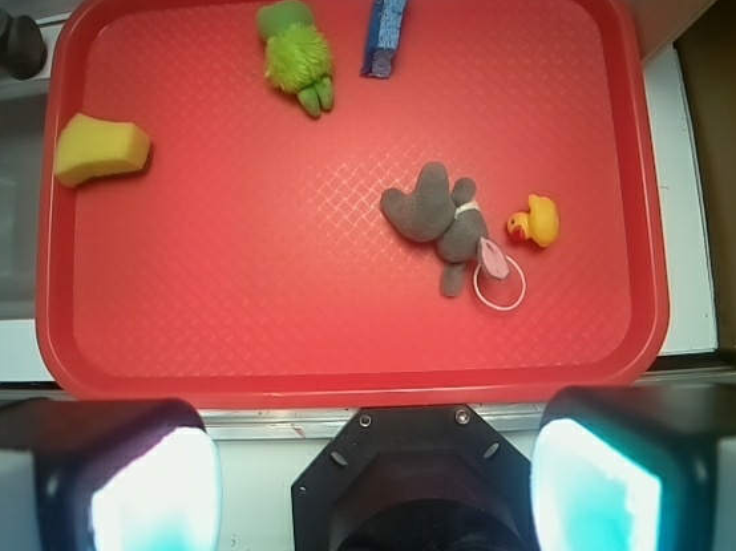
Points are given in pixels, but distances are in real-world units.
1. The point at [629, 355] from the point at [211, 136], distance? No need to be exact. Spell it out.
thirty-three centimetres
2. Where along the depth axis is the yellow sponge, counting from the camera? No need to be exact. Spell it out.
twenty-eight centimetres
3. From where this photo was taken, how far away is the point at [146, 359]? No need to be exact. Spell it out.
thirty centimetres
